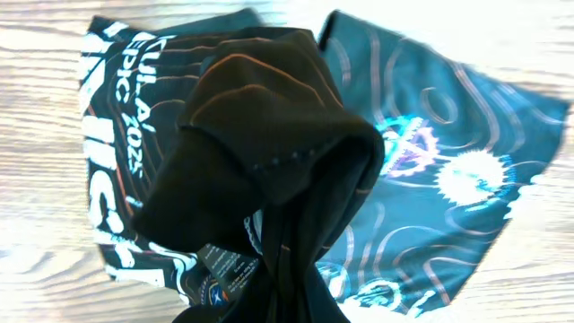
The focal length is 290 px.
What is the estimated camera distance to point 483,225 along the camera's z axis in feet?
0.715

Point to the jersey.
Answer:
(268, 135)

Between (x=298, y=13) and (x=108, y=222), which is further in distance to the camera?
(x=108, y=222)

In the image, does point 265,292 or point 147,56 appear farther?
point 147,56

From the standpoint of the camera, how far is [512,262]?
9.52 inches

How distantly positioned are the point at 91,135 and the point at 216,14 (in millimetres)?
115

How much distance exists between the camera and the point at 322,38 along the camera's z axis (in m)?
0.174

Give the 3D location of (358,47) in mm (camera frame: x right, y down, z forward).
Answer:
(41, -68, 171)

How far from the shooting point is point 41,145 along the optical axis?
196 mm

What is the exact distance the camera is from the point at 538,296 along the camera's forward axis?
0.255 meters

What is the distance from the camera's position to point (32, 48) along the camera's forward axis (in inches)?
6.90

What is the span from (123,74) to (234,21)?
0.076 meters

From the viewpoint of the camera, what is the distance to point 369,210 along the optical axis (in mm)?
215

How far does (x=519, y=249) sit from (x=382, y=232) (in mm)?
121

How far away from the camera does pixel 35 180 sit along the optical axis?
20.5 cm

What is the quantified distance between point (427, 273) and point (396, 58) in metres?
0.170

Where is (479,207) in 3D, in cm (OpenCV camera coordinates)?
(14.1, 3.3, 21.3)

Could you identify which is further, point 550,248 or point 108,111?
point 550,248
